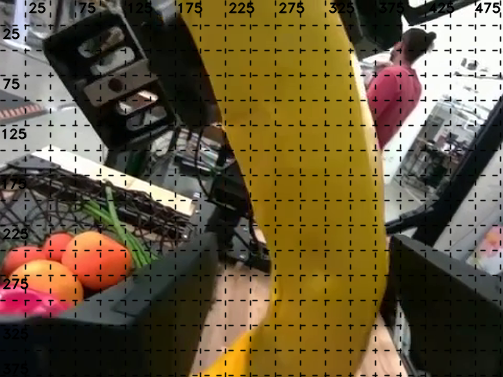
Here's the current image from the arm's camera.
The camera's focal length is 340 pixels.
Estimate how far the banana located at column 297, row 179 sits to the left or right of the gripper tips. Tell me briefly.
About 0.6 centimetres left, I think.

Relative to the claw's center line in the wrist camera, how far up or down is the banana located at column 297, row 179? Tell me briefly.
Nudge it 3.0 centimetres up.

